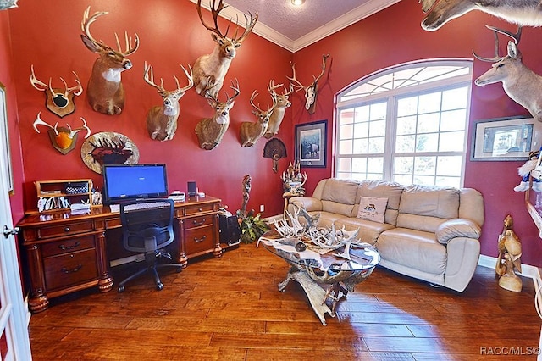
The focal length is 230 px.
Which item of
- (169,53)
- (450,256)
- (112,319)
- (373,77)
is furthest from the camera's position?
(373,77)

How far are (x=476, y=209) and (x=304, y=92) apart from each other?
3408mm

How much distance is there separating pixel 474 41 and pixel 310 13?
2334 mm

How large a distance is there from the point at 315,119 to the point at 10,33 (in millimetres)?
4137

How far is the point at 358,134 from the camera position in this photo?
4141 millimetres

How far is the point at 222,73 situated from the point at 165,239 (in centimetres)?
236

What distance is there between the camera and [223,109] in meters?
3.18

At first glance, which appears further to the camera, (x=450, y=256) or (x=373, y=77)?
(x=373, y=77)

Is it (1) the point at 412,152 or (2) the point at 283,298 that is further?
(1) the point at 412,152

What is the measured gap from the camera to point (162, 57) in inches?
123

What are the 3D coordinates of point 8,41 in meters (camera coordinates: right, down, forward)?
(-2.45, -1.30, 2.15)

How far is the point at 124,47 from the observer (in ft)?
9.29

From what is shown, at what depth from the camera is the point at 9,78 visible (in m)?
2.11

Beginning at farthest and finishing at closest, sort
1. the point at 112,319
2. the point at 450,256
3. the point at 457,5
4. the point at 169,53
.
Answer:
the point at 169,53 > the point at 450,256 > the point at 112,319 > the point at 457,5

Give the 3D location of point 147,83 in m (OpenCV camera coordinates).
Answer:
(-1.52, -1.20, 2.84)

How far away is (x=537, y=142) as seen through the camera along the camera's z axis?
2.40m

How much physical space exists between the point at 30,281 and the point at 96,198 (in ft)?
3.00

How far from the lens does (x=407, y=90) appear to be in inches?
136

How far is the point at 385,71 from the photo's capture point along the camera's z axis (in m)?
3.61

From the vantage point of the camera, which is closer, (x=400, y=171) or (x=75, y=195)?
(x=75, y=195)

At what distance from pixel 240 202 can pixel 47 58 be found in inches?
119

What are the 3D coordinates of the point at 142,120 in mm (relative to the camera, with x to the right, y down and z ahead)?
(-1682, -783, 3010)

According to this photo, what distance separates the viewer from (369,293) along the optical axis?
229cm
